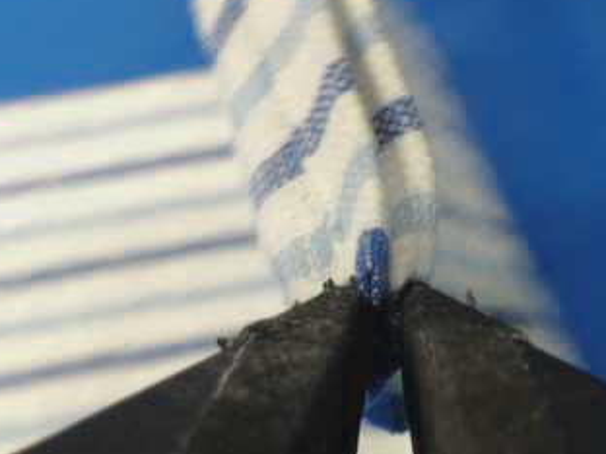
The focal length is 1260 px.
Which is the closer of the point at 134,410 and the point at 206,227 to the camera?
the point at 134,410

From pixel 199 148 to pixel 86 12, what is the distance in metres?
0.07

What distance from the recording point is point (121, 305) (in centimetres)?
34.3

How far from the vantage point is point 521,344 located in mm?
124

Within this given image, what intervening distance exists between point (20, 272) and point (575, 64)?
0.568 ft

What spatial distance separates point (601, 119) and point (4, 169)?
0.17 meters

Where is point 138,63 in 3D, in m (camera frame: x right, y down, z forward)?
(-0.049, -0.049, 0.385)

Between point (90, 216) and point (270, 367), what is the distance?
245 mm

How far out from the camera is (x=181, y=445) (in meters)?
0.10

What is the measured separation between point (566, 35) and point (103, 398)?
0.18 metres

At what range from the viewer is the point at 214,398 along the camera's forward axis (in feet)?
0.36

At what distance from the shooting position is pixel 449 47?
384 mm

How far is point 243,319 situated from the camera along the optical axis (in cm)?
33.5

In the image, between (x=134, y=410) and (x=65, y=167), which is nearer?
(x=134, y=410)

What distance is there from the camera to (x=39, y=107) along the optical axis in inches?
14.86

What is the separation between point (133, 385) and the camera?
1.090 feet

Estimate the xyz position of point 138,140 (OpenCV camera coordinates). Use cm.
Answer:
(-4.7, -2.5, 36.7)

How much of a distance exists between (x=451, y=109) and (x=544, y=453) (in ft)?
0.94

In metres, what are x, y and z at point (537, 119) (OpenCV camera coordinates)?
(0.069, -0.032, 0.370)

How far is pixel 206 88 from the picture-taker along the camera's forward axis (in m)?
0.38
